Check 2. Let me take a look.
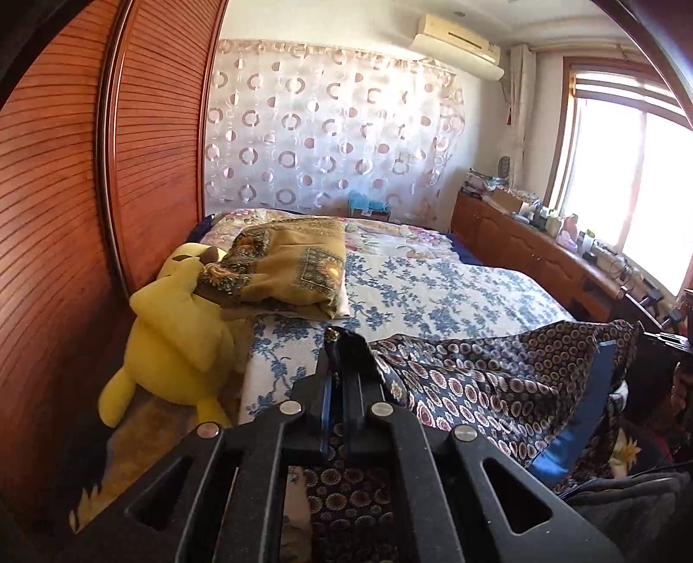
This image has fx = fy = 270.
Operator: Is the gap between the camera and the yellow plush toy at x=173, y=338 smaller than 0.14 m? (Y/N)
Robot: N
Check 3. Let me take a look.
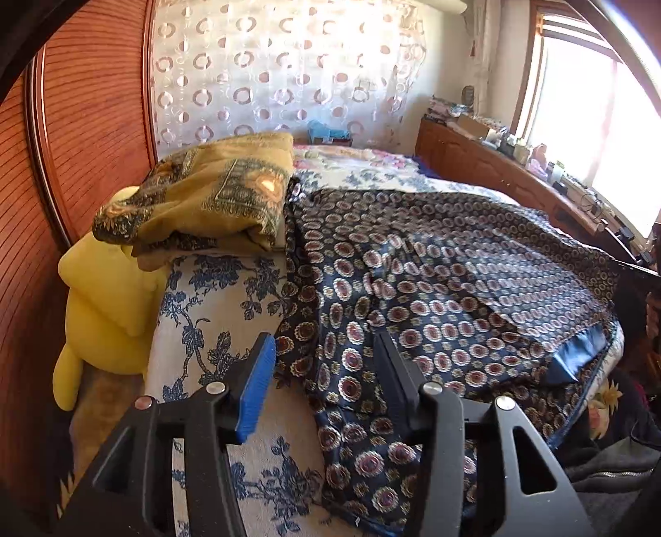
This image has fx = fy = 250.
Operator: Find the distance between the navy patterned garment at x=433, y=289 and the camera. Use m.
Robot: Approximately 0.21 m
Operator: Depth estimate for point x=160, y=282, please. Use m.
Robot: Approximately 0.32 m
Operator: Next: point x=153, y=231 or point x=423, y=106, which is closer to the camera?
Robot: Point x=153, y=231
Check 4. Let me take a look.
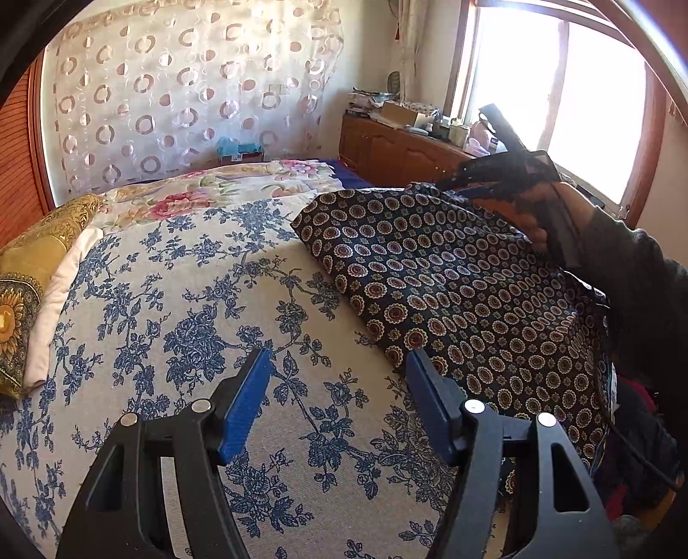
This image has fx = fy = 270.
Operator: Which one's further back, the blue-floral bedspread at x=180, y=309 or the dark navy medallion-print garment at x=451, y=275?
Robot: The dark navy medallion-print garment
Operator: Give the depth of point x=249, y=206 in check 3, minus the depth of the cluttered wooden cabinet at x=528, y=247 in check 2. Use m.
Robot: -1.23 m
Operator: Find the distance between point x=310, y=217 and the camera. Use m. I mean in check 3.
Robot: Approximately 0.25 m
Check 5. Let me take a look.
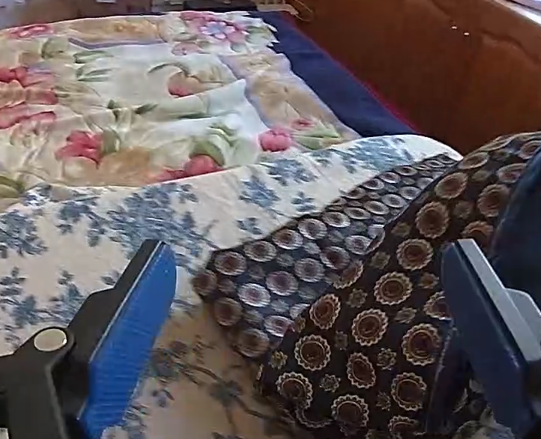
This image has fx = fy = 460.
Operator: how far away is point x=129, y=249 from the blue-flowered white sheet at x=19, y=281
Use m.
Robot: Approximately 0.08 m
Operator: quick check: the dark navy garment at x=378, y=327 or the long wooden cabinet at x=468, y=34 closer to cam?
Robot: The dark navy garment
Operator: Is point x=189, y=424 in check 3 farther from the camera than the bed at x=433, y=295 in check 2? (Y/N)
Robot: N
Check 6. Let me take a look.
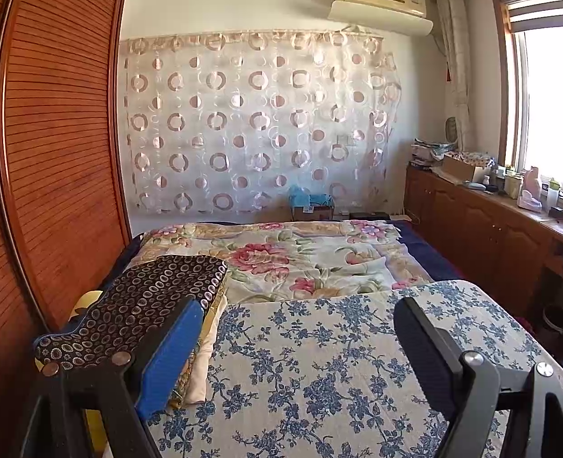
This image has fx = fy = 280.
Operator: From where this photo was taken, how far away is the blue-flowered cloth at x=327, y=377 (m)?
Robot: Approximately 0.33 m
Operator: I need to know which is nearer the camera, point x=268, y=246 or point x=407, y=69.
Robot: Point x=268, y=246
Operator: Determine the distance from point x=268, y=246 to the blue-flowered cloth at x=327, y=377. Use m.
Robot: Approximately 0.95 m
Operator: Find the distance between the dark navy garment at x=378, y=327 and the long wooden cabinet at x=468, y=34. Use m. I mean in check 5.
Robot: Approximately 1.35 m
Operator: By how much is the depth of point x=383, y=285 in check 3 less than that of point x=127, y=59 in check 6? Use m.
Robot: 1.44 m
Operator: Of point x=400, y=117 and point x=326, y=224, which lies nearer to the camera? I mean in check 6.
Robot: Point x=326, y=224
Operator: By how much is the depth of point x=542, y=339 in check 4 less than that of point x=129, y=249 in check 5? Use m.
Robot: 0.13 m
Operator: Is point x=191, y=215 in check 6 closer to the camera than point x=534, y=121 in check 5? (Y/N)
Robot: N
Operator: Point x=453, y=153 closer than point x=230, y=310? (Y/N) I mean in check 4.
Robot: N
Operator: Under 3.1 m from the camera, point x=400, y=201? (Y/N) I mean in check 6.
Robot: Y
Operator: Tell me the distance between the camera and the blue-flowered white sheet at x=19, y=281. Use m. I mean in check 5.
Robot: Approximately 0.27 m
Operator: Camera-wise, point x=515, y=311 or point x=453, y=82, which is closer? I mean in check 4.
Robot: Point x=515, y=311
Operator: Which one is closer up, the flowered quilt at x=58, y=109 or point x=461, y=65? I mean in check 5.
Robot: The flowered quilt at x=58, y=109
